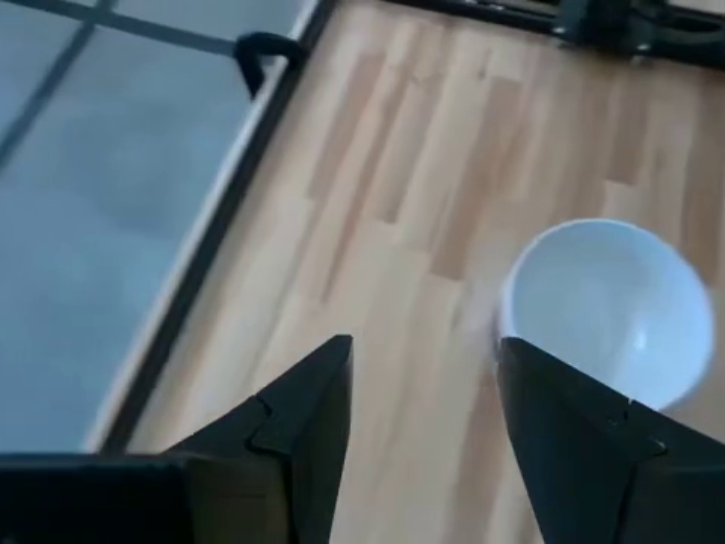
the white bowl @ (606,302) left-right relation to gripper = right
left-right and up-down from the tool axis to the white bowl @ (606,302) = 17.0 cm to the right; 10.5 cm down
